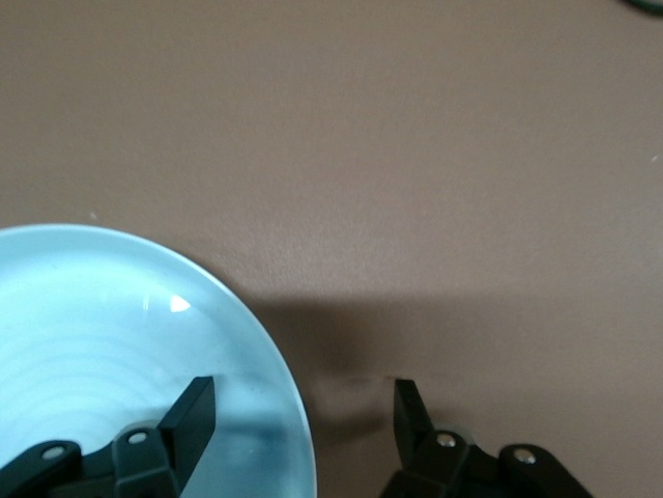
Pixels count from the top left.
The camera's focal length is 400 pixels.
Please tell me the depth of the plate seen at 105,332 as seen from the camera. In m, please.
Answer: About 0.153 m
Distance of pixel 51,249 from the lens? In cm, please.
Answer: About 14.8 cm
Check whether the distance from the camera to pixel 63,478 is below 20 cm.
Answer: Yes
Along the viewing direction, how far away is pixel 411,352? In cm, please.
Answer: About 16.2 cm
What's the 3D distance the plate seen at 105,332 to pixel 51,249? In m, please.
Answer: About 0.037 m
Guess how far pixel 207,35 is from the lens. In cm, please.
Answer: About 17.5 cm
